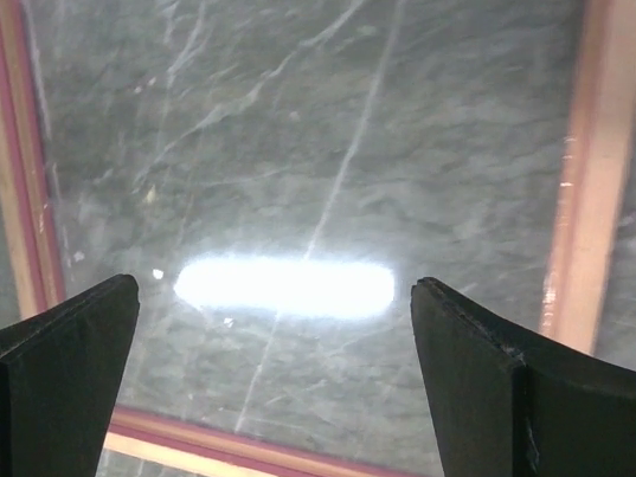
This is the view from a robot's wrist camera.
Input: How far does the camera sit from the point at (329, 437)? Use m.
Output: 0.319 m
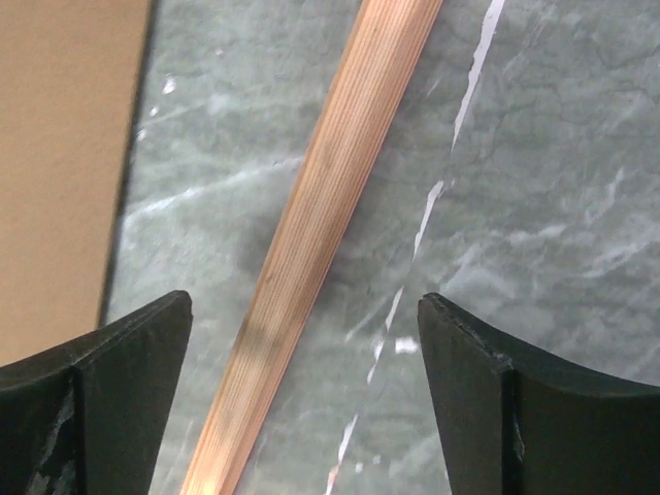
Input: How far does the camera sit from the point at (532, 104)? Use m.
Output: 0.142 m
